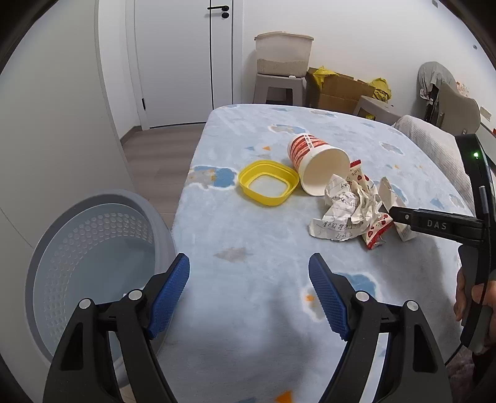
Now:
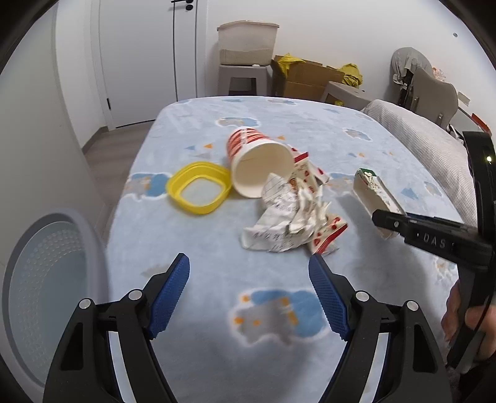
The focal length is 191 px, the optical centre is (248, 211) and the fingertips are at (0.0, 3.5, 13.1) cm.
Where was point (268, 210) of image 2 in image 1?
[336, 203]
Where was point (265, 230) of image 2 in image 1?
[333, 220]
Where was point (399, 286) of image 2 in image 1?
[429, 278]
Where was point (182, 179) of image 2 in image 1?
[250, 174]
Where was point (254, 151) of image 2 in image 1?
[322, 154]
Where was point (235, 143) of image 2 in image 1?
[301, 146]
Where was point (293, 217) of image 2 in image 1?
[354, 211]
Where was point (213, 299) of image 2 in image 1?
[287, 279]
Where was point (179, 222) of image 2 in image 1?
[251, 211]
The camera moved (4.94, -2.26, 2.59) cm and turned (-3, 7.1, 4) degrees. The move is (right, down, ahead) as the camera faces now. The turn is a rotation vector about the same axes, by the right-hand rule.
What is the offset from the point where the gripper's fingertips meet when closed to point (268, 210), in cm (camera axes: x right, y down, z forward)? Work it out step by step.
In image 1: (336, 203)
Lens distortion: too large to triangulate
Estimated depth ~ 17.1 cm
Right of the camera = (x - centre x) * depth / focal length = (268 - 248) * 17.1 / 191 = 1.8 cm
Down from the camera = (y - centre y) * depth / focal length = (210 - 211) * 17.1 / 191 = -0.1 cm
From the fingertips = (right, down, depth) - fingertips = (1.8, -0.1, 17.1) - (0.0, 3.5, 13.1) = (1.8, -3.6, 4.0) cm
Is that point where the fingertips would close? no
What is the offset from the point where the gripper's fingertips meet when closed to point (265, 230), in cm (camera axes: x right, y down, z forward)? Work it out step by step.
In image 1: (333, 220)
Lens distortion: too large to triangulate
Estimated depth ~ 17.0 cm
Right of the camera = (x - centre x) * depth / focal length = (265 - 248) * 17.0 / 191 = 1.5 cm
Down from the camera = (y - centre y) * depth / focal length = (230 - 211) * 17.0 / 191 = 1.7 cm
From the fingertips = (right, down, depth) - fingertips = (1.5, 1.7, 17.0) - (0.0, 3.5, 13.1) = (1.5, -1.8, 3.9) cm
Is that point where the fingertips would close? no
